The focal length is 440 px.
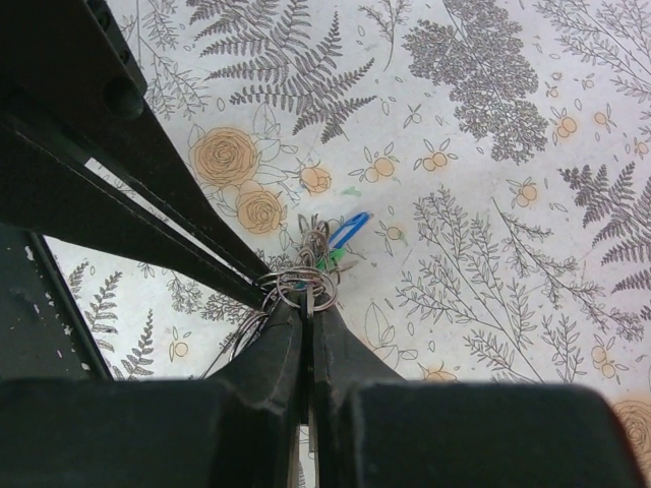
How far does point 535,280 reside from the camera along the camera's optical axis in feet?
0.889

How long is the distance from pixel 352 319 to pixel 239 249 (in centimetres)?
13.7

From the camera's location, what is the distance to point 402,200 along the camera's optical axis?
0.274m

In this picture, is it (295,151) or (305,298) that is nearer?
(305,298)

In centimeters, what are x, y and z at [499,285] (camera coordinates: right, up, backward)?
(10.5, -2.5, -26.7)

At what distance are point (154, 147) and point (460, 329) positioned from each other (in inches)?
8.25

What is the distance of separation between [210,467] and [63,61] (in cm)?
8.1

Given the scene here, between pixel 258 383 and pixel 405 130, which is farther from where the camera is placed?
pixel 405 130

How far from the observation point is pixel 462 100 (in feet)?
0.970

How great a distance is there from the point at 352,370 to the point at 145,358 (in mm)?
188

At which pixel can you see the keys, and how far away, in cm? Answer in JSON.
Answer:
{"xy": [340, 235], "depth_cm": 26.3}

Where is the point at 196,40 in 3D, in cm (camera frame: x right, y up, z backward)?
(-8.4, 13.3, -28.5)

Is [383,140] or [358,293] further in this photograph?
[383,140]

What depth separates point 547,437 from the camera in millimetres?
32

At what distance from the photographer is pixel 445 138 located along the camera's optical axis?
0.287 meters

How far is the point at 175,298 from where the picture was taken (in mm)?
245

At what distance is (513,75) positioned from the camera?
30.5 centimetres

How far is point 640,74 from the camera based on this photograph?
1.037 ft

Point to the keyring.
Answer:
(294, 283)
